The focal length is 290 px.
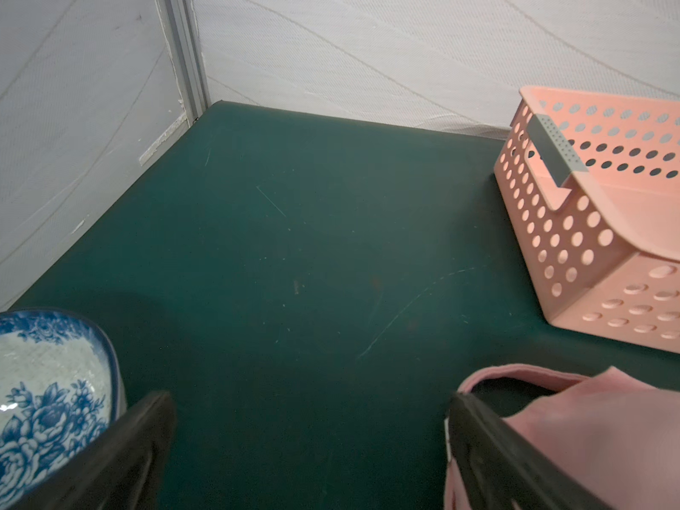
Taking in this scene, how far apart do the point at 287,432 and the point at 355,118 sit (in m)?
0.385

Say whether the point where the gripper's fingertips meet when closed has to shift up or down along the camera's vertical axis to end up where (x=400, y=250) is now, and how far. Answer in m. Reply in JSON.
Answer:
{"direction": "up", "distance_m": 0.051}

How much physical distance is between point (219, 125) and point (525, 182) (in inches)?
13.69

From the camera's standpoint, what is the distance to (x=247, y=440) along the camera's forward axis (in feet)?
0.497

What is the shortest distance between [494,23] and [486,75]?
5.0cm

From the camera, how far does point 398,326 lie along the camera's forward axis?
0.676ft

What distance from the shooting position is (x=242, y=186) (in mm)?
284

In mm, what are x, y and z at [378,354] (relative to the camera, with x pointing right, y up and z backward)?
(24, -60, -191)

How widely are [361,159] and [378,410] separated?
0.251 m

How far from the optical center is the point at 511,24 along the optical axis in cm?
33.1

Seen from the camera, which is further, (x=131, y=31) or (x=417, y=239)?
(x=131, y=31)

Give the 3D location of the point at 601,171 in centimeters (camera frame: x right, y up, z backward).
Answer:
(26.9, 8.2, -32.8)

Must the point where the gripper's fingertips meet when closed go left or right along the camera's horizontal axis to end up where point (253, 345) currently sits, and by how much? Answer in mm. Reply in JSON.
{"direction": "left", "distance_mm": 47}

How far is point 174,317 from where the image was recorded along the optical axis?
0.188 m

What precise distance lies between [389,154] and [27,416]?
362 mm

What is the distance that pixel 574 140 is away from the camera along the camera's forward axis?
311 millimetres

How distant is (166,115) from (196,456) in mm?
403

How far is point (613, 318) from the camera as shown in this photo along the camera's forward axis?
19.6 cm

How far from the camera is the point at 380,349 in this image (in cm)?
19.4

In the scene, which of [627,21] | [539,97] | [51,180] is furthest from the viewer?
[627,21]

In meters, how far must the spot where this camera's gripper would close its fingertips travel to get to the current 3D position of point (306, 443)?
0.076

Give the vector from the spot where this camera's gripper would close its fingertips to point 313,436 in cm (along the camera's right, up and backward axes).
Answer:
(-0.5, -4.5, -6.1)

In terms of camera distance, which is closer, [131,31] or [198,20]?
[131,31]

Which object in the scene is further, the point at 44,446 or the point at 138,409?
the point at 44,446

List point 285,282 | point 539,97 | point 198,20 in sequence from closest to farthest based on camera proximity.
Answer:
point 285,282, point 539,97, point 198,20

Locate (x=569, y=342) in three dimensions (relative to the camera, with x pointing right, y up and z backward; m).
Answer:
(0.153, -0.055, -0.214)

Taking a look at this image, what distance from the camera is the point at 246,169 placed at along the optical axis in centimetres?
30.3
